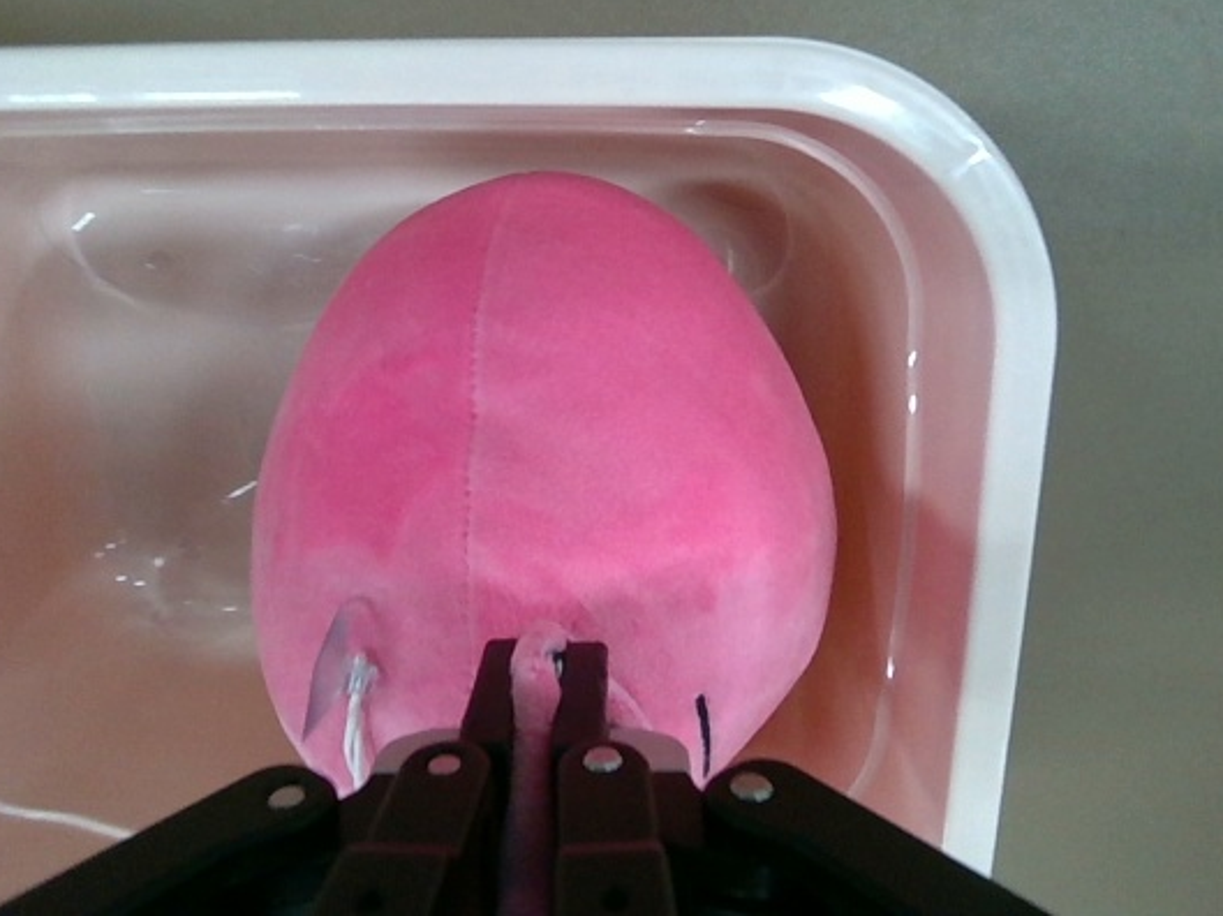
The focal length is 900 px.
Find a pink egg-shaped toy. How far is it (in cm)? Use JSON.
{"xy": [544, 424], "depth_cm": 17.4}
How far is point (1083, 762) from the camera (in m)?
0.348
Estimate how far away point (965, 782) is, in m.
0.194
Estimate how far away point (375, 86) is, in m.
0.169
